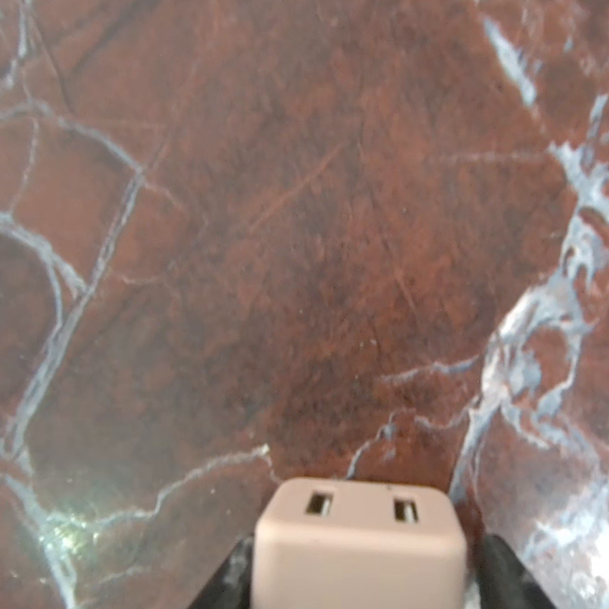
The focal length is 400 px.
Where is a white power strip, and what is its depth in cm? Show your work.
Pixel: (361, 548)
Endpoints: (252, 577), (464, 589)
Size in pixels = √((464 − 252)² + (589 − 577)²) = 212 px
True size ≈ 3.9 cm
Distance from the camera = focal length × true size / size in pixels = 400 × 3.9 / 212 = 7.4 cm
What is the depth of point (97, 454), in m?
0.102
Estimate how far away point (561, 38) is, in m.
0.093
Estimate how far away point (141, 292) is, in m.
0.100
